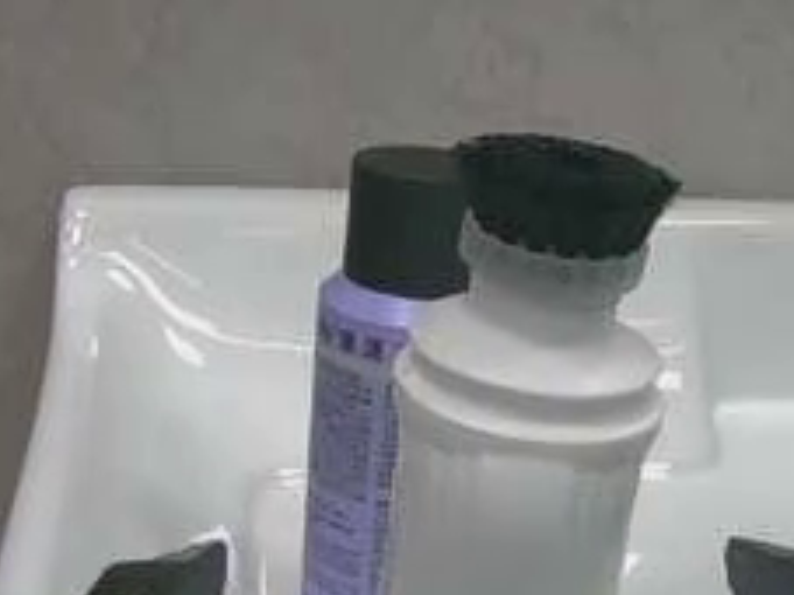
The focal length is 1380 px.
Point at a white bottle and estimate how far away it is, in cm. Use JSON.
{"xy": [508, 460], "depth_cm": 18.5}
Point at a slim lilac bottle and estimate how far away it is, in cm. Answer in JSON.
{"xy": [355, 460], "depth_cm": 29.2}
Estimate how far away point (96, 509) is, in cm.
30.2
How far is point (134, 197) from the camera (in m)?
0.427
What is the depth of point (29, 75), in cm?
42.6
